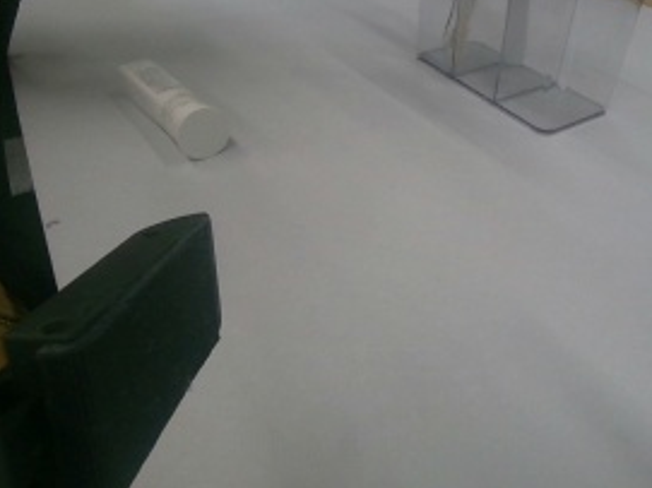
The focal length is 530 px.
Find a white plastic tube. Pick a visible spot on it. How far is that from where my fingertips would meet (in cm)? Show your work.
Where the fingertips would meet: pixel (432, 232), depth ~ 11.2 cm
White plastic tube: pixel (184, 116), depth ~ 24.9 cm
Forward = object depth - fingertip depth = 24.9 - 11.2 = 13.7 cm
Right of the fingertips ~ -10.8 cm
Down from the fingertips ~ -4.7 cm
Total distance = sqrt(forward**2 + right**2 + down**2) = sqrt(13.7**2 + (-10.8)**2 + (-4.7)**2) = 18.1 cm
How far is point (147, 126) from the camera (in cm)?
28.2
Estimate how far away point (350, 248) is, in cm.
21.6
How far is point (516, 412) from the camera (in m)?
0.162
